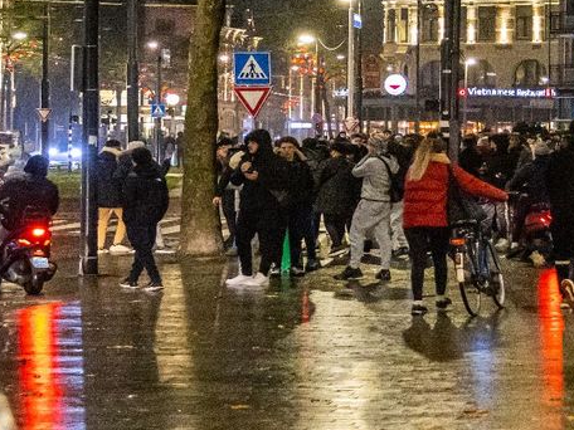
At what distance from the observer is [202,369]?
15.6 metres

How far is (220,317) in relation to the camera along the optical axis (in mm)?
20442

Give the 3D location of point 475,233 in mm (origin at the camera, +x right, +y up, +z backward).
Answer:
(1865, -182, -21175)

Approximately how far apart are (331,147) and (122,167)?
4176mm

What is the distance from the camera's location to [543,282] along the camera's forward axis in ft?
86.3

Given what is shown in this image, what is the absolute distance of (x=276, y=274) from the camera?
27353 mm

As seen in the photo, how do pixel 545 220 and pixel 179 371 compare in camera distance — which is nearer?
pixel 179 371

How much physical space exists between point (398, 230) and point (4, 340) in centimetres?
1419

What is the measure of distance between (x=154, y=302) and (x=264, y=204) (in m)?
3.13

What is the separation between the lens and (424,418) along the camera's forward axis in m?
12.7

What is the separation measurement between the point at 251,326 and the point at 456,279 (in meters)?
4.84

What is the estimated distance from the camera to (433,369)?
15.6 meters

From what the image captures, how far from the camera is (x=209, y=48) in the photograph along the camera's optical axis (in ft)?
105

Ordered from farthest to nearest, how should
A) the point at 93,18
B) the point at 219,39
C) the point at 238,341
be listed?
1. the point at 219,39
2. the point at 93,18
3. the point at 238,341

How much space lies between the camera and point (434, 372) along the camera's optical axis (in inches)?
605

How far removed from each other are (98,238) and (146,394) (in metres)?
14.6

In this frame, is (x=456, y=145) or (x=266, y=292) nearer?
(x=266, y=292)

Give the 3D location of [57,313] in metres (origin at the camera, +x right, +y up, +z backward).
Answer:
(-2.24, -0.96, -20.72)

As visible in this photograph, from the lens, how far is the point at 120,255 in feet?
102

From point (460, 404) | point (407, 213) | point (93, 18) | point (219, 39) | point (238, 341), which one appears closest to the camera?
point (460, 404)

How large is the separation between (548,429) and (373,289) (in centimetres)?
1271

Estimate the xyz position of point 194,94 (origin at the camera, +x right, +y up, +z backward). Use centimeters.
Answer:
(-137, 178, -3164)

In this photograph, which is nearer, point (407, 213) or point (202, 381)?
point (202, 381)
